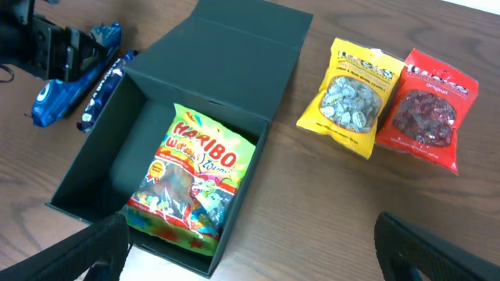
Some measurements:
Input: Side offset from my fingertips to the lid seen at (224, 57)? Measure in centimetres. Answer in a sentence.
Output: The off-center distance of the lid seen at (224, 57) from the gripper centerline is 3.6 cm to the left.
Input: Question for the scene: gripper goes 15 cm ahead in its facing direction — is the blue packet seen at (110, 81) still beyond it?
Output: Yes
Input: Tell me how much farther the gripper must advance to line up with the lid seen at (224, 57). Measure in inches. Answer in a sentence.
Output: Projected onto the approach axis, the distance from the fingertips to the lid seen at (224, 57) comes to 12.4 in.
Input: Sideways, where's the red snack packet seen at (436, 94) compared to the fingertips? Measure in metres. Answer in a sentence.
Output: The TCP must translate sideways to align with the red snack packet seen at (436, 94), by 0.267 m to the right.
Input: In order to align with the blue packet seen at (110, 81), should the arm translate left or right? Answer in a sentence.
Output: The blue packet seen at (110, 81) is positioned to the gripper's left.
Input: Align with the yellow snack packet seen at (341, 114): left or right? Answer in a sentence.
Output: To line up with the yellow snack packet seen at (341, 114), the gripper must shift right.
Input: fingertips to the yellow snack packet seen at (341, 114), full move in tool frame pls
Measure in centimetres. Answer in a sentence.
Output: The gripper should go 13.0 cm to the right, 4.5 cm down and 26.8 cm forward.
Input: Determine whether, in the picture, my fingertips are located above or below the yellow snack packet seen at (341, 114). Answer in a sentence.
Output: The fingertips appear below the yellow snack packet seen at (341, 114) in the picture.
